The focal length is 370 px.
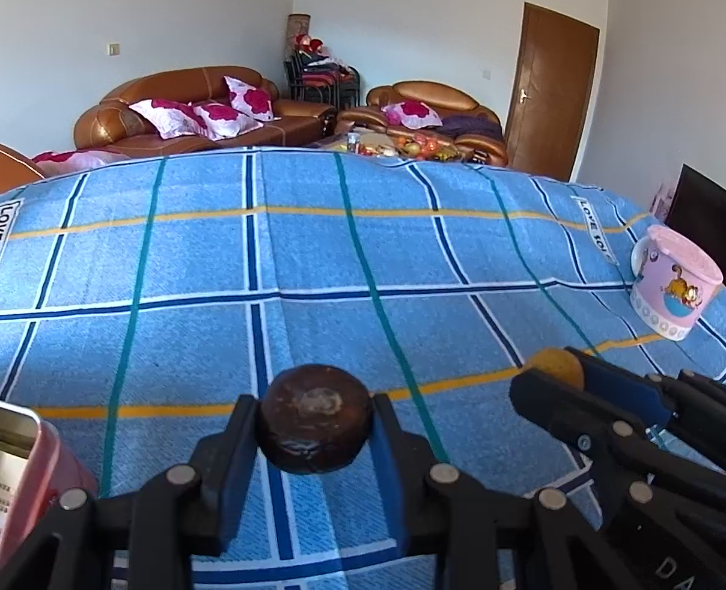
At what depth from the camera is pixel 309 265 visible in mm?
247

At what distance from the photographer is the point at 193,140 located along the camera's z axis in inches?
67.47

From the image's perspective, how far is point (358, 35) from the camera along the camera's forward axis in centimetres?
339.1

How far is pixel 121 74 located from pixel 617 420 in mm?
2890

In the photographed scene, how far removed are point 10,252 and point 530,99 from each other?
438.7 cm

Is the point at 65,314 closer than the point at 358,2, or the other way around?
the point at 65,314

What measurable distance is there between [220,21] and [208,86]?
0.87 m

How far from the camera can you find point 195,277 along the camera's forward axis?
0.721 feet

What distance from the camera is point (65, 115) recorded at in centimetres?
151.4

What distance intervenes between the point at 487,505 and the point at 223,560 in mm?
102

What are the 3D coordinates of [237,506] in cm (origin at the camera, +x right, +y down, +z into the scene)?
(-2.9, 5.2, 7.5)

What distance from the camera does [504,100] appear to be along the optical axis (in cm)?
342.0

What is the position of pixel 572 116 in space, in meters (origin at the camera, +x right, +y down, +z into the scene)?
(2.425, -1.997, 3.302)

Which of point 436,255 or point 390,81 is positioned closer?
point 436,255

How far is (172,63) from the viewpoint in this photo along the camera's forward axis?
219.0 cm

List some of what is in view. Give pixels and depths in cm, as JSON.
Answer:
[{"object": "dark brown fruit", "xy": [315, 424], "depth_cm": 10.1}]

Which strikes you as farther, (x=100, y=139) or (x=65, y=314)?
(x=100, y=139)

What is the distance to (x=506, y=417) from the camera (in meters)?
0.18
